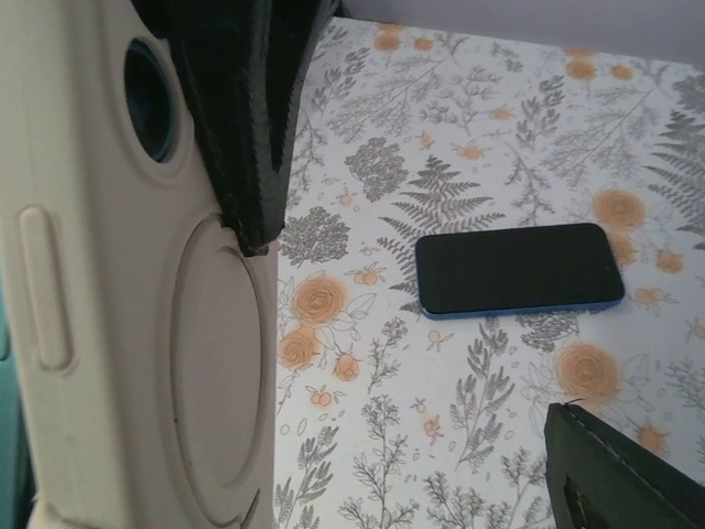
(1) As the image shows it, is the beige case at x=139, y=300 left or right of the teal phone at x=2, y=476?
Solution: right
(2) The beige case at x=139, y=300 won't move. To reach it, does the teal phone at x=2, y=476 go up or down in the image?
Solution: up
